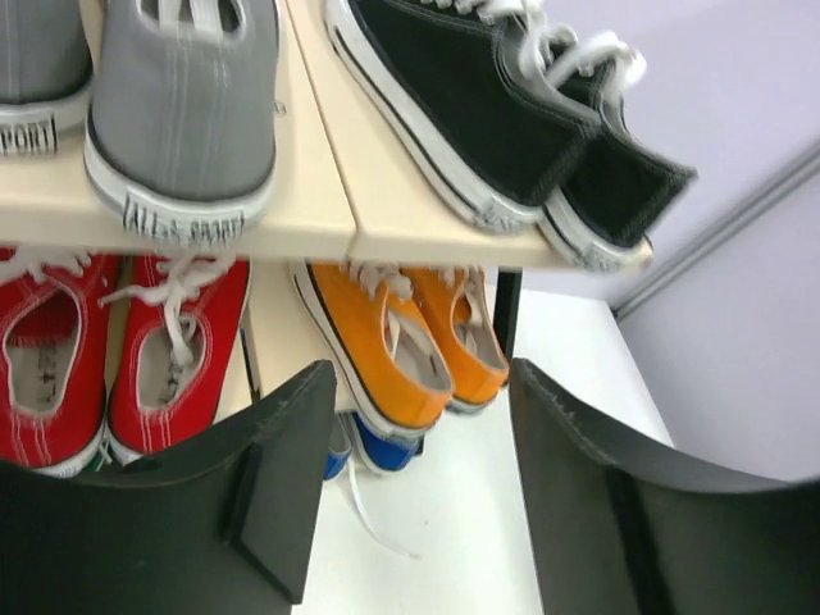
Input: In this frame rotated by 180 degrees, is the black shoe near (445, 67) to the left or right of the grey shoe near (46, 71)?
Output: left
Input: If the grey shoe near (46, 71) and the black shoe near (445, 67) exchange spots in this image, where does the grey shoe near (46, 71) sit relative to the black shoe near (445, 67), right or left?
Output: right
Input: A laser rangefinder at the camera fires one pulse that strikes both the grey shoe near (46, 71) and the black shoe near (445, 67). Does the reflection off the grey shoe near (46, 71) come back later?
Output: no
